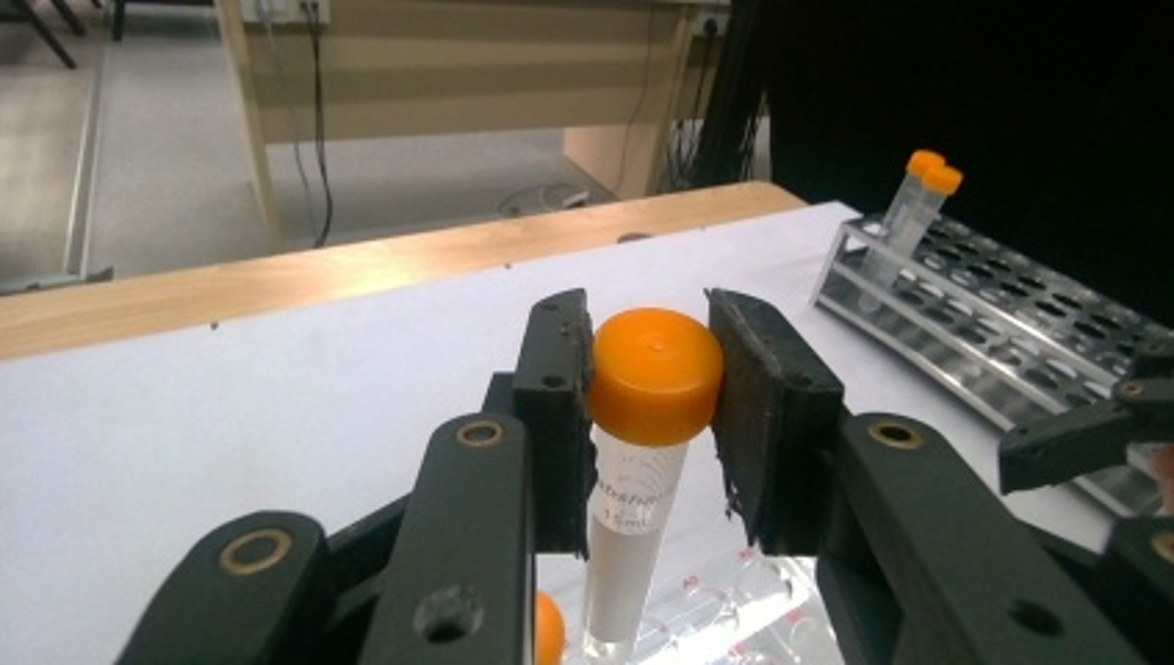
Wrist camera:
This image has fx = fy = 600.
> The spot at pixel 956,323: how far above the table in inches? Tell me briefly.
Its height is 1.8 in.
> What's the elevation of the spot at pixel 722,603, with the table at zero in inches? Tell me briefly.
It's 2.7 in up.
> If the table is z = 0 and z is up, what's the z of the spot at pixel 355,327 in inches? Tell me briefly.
Its height is 0.0 in.
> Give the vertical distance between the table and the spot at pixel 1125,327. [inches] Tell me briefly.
It's 3.0 in up.
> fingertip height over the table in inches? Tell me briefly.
I'd estimate 7.1 in.
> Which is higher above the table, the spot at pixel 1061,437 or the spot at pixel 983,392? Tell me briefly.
The spot at pixel 1061,437 is higher.
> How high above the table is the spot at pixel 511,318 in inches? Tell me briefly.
It's 0.0 in up.
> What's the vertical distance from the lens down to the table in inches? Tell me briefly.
It's 9.8 in up.
